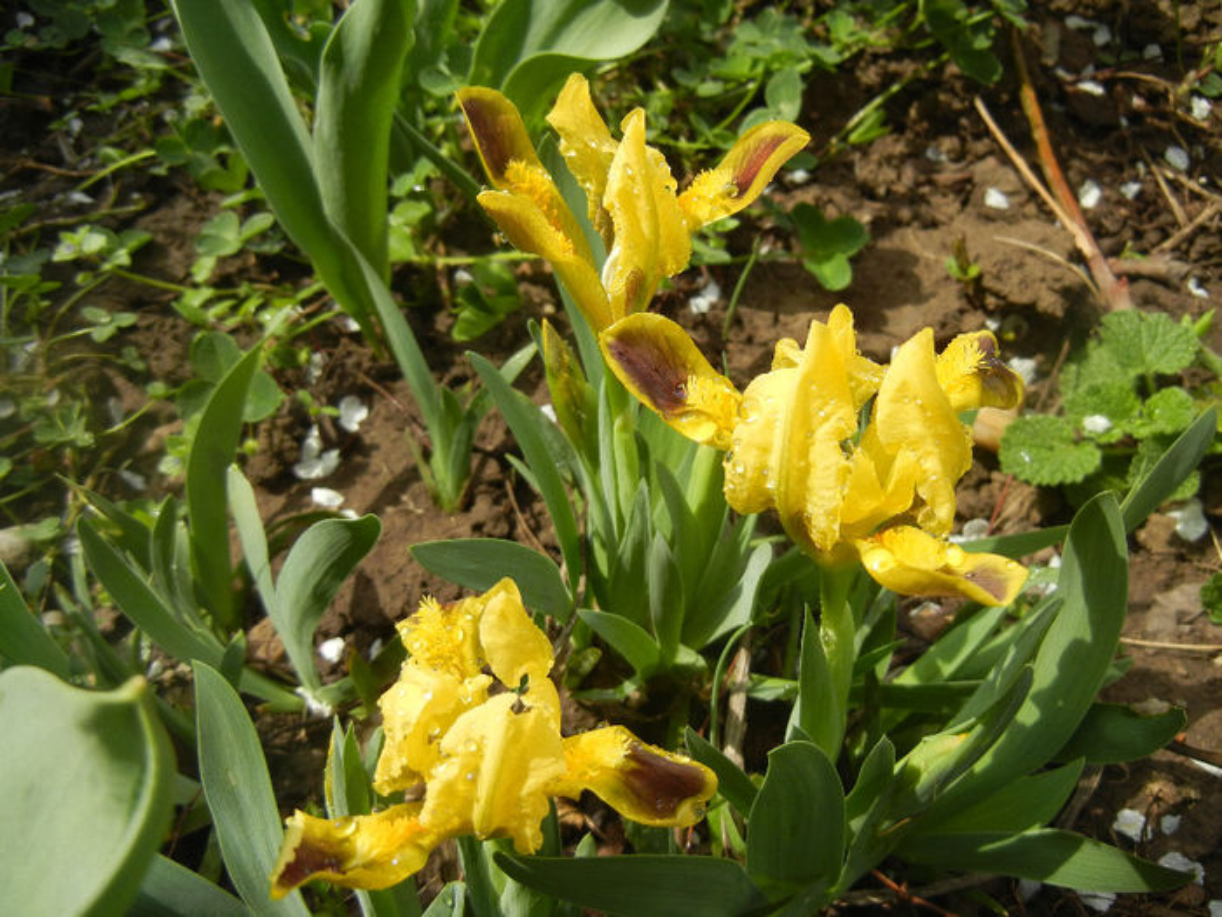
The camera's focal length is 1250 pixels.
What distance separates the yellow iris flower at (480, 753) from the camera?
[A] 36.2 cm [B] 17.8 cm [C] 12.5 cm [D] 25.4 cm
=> B
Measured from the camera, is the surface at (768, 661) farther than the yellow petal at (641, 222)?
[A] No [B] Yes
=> B
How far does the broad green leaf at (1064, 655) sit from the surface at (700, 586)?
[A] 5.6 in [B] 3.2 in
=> B
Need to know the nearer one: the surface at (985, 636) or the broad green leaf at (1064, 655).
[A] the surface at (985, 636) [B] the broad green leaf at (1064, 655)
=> B
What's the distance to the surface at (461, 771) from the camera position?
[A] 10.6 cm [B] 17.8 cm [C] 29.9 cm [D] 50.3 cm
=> B
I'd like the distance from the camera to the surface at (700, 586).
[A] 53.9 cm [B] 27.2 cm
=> B
